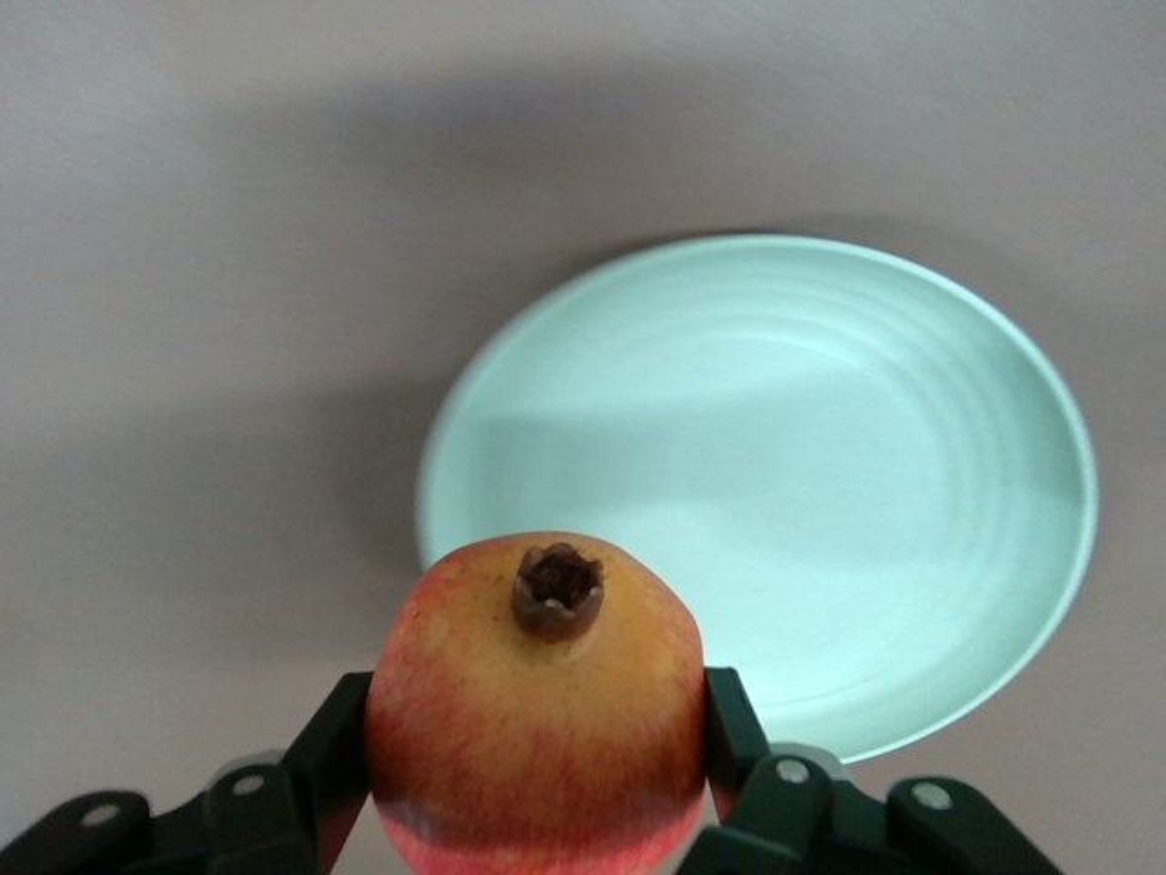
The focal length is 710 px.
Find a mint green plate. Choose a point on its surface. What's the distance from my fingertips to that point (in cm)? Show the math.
Where the fingertips would meet: at (541, 697), depth ≈ 16.4 cm
Mint green plate: at (804, 423), depth ≈ 24.7 cm
Forward = object depth − fingertip depth = 24.7 − 16.4 = 8.3 cm
Right of the fingertips ≈ 8.7 cm
Down from the fingertips ≈ -6.6 cm
Total distance = √(forward² + right² + down²) = √(8.3² + 8.7² + (-6.6)²) = 13.7 cm
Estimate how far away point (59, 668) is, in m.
0.363
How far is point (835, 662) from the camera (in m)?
0.292
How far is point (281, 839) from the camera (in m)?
0.090
